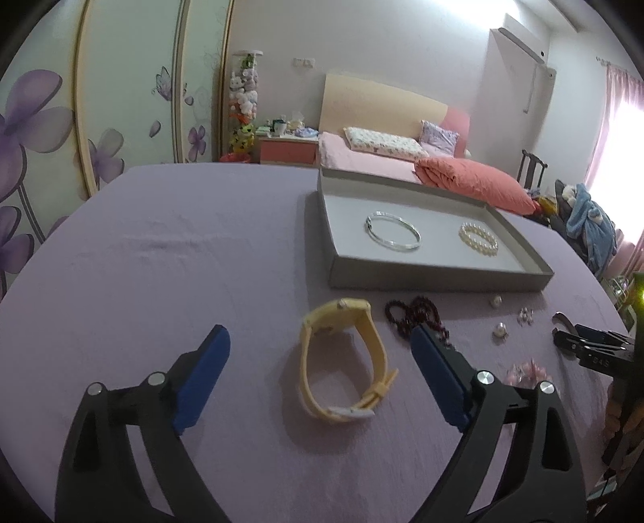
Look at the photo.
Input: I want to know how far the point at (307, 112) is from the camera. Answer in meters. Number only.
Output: 1.88
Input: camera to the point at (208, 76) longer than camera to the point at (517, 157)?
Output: no
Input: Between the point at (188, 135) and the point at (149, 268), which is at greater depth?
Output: point at (188, 135)
